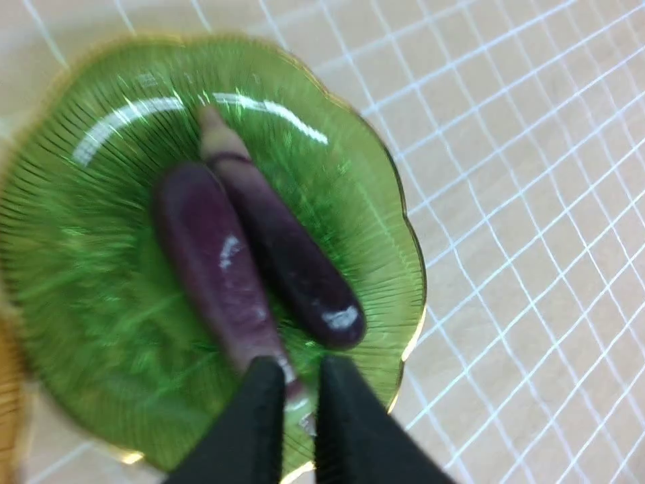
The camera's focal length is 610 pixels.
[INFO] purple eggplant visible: 1
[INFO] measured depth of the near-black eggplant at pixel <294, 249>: 0.329 m
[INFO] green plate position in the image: <93, 390>
